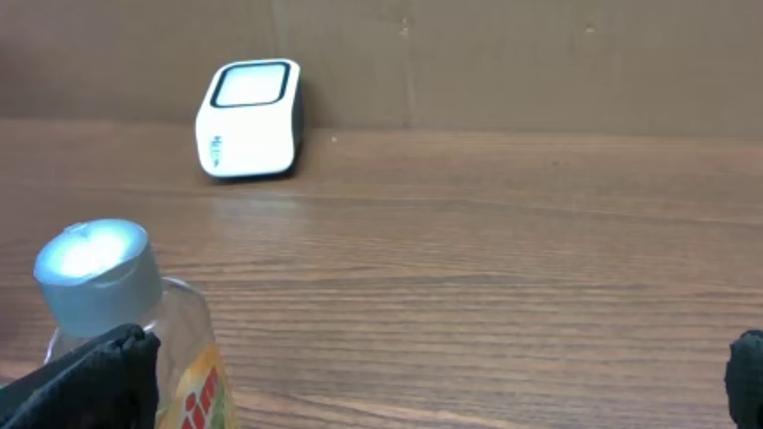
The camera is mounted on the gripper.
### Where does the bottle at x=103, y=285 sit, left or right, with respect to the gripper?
In this image, the bottle at x=103, y=285 sits on the gripper's left.

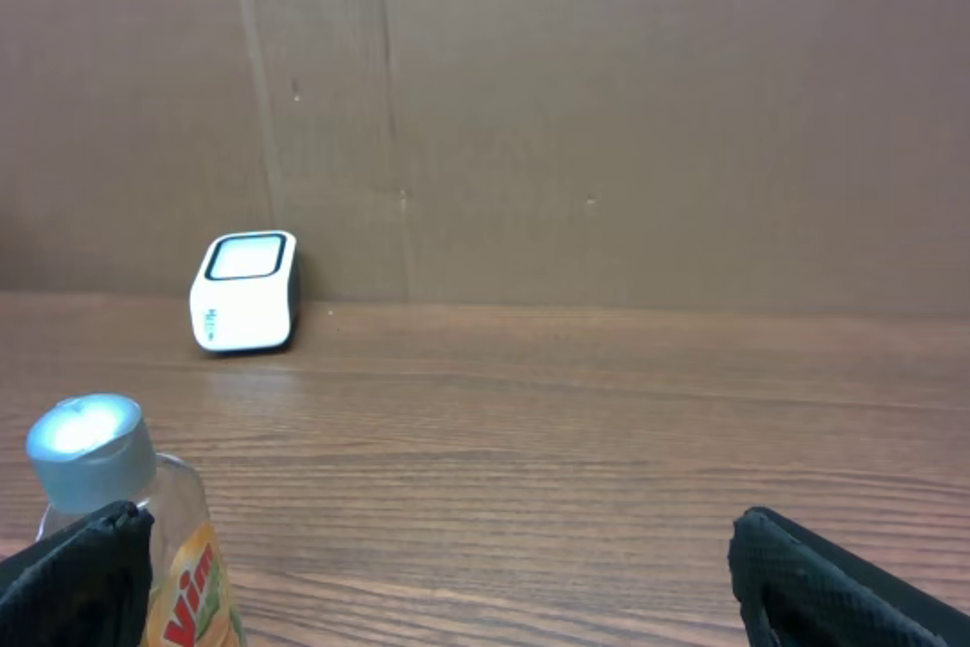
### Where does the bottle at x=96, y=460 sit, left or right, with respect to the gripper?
In this image, the bottle at x=96, y=460 sits on the gripper's left.

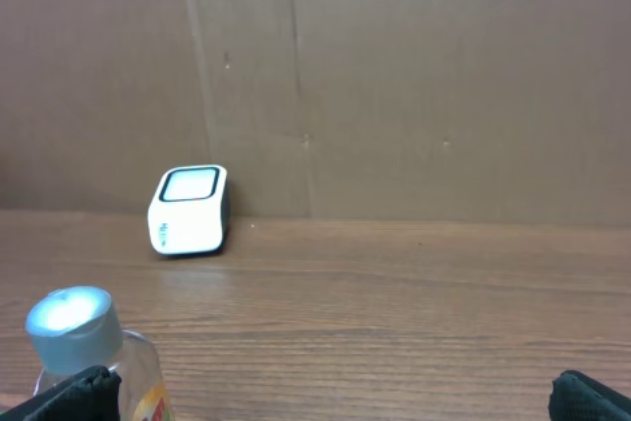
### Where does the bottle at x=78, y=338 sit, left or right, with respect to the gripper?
In this image, the bottle at x=78, y=338 sits on the gripper's left.

